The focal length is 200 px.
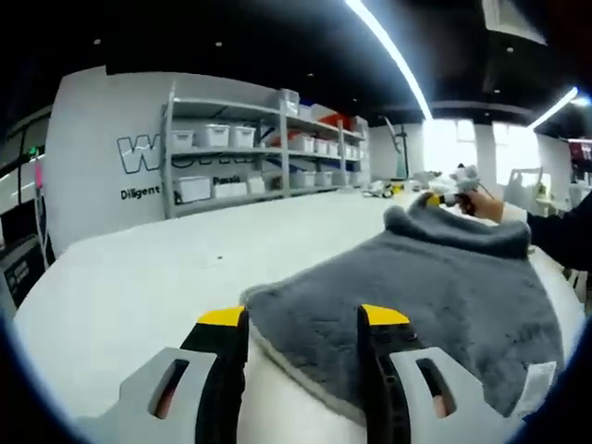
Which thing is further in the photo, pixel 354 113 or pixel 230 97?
pixel 354 113

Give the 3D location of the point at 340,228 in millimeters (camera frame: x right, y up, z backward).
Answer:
(97, -18, -453)

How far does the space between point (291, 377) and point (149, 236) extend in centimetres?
56.9

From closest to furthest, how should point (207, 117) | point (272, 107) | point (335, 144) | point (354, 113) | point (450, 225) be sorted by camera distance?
point (450, 225) < point (207, 117) < point (272, 107) < point (335, 144) < point (354, 113)

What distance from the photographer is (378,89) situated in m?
3.264

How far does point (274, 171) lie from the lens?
320.4 centimetres

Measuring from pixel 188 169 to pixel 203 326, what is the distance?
2608 mm

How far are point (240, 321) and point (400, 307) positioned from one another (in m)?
0.147

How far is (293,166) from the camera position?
11.829 feet

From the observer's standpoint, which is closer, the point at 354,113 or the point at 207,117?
the point at 207,117

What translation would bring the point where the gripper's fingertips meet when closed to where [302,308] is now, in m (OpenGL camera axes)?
(0.005, -0.033, -0.050)

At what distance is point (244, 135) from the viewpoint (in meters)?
2.032

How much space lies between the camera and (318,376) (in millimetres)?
97

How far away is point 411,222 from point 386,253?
126mm

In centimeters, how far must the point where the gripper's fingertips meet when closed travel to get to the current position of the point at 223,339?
6.1

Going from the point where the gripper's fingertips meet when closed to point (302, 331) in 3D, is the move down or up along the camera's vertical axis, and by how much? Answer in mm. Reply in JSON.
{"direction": "down", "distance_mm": 40}

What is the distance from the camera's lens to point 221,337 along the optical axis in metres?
0.075

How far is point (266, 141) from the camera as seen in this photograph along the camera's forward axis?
3.011 meters

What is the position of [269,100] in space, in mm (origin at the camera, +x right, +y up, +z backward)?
(-469, 1894, -2639)

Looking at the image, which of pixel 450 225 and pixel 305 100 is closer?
pixel 450 225

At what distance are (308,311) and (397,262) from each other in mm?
159

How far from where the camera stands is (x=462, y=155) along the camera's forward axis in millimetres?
3853

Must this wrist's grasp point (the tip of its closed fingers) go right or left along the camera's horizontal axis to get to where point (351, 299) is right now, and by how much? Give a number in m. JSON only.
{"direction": "right", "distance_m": 0.056}

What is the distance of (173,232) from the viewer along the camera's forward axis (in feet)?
1.600

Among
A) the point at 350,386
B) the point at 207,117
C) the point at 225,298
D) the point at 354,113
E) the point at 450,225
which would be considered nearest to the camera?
the point at 350,386

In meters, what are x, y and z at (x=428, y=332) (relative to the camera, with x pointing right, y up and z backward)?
(0.106, -0.091, -0.115)

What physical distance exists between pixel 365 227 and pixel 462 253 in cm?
24.5
